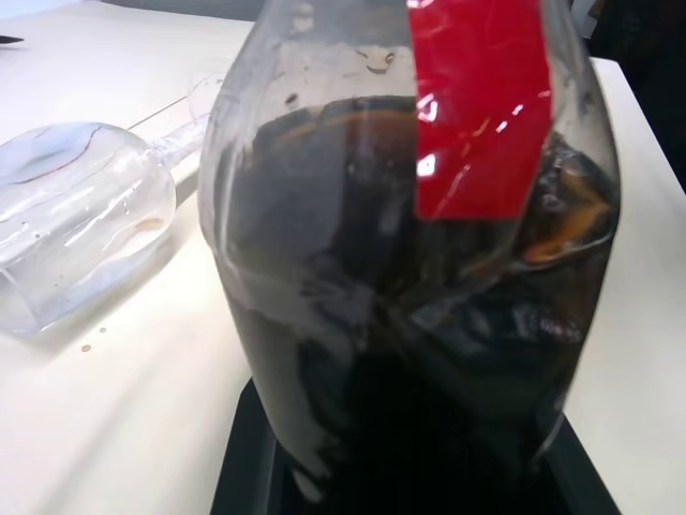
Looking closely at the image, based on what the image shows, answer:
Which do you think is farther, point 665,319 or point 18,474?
point 665,319

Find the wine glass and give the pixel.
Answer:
[80, 230]

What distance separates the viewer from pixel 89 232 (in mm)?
183

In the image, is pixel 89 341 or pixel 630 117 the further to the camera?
pixel 630 117

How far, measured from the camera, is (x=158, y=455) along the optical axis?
0.456ft

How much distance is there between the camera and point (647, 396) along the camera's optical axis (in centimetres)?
16.2

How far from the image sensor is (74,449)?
13.9 centimetres

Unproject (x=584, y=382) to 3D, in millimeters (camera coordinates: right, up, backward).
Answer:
(96, -48, -165)

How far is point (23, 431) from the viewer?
0.143m

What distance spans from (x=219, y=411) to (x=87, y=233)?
9.9 centimetres

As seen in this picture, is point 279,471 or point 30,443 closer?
point 279,471

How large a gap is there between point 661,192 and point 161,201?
304mm

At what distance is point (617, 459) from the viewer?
0.468ft

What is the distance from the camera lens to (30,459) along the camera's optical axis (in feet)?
0.447

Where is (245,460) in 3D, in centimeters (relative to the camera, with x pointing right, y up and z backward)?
(-1.4, -3.0, -6.4)

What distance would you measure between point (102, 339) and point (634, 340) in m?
0.226

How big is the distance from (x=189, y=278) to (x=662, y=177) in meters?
0.312

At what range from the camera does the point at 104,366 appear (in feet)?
0.535
